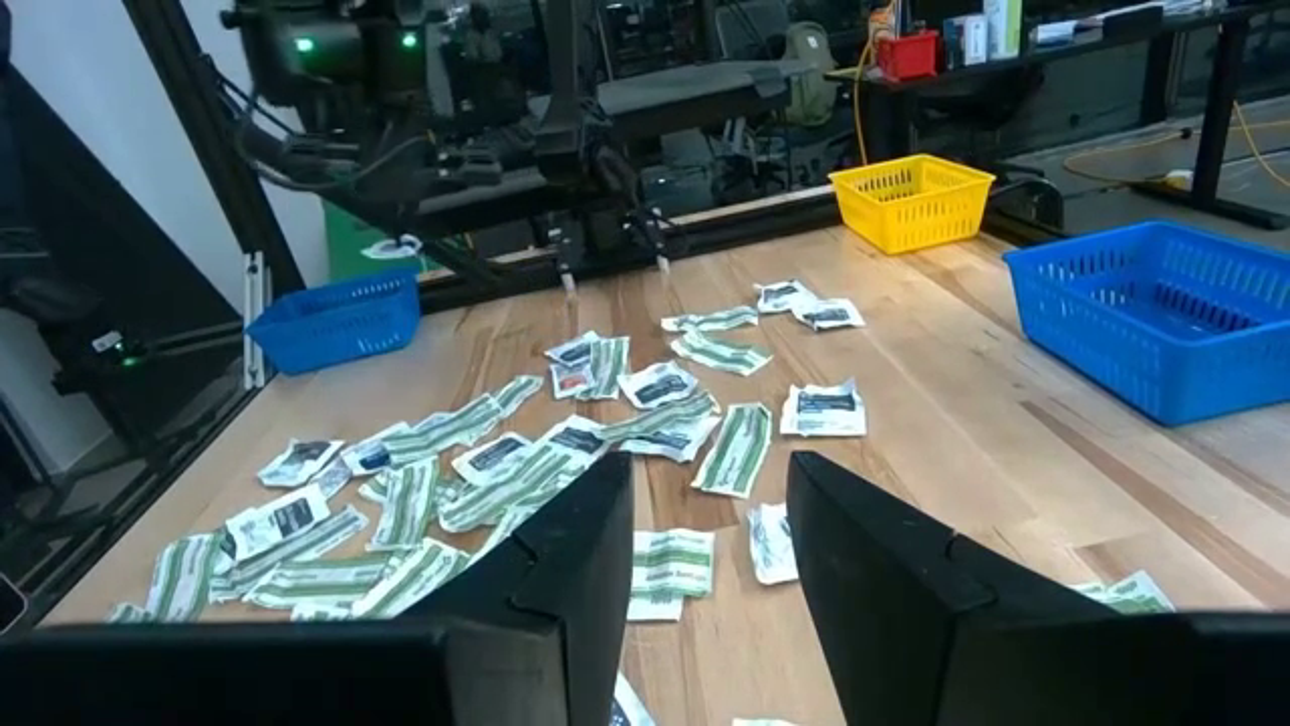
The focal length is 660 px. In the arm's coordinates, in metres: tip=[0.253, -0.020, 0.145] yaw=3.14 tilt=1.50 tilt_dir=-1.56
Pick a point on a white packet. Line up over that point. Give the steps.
White packet: at (821, 406)
Spot straight below the gripper: below the picture
Gap right in the picture ≈ 0.066 m
Gap up in the picture ≈ 0.273 m
Picture right, in the arm's axes = (cos(yaw), sin(yaw)) = (cos(3.14), sin(3.14)) = (-1.000, 0.002)
Picture up, in the arm's axes = (-sin(yaw), cos(yaw)) = (-0.002, -1.000)
Move = gap right * picture right + gap up * picture up = 0.066 * (-1.000, 0.002) + 0.273 * (-0.002, -1.000) = (-0.067, -0.273) m
New position = tip + move = (0.253, -0.020) + (-0.067, -0.273) = (0.186, -0.293) m
Distance to move = sqrt((-0.067)^2 + (-0.273)^2) = 0.281 m
Lined up before moving (within 0.02 m)? 0.281 >= 0.02, so no
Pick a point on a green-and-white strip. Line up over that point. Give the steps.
Green-and-white strip: at (732, 462)
Spot straight below the gripper: below the picture
Gap right in the picture ≈ 0.005 m
Gap up in the picture ≈ 0.229 m
Picture right, in the arm's axes = (cos(yaw), sin(yaw)) = (cos(3.14), sin(3.14)) = (-1.000, 0.002)
Picture up, in the arm's axes = (-sin(yaw), cos(yaw)) = (-0.002, -1.000)
Move = gap right * picture right + gap up * picture up = 0.005 * (-1.000, 0.002) + 0.229 * (-0.002, -1.000) = (-0.005, -0.229) m
New position = tip + move = (0.253, -0.020) + (-0.005, -0.229) = (0.248, -0.249) m
Distance to move = sqrt((-0.005)^2 + (-0.229)^2) = 0.229 m
Lined up before moving (within 0.02 m)? 0.229 >= 0.02, so no
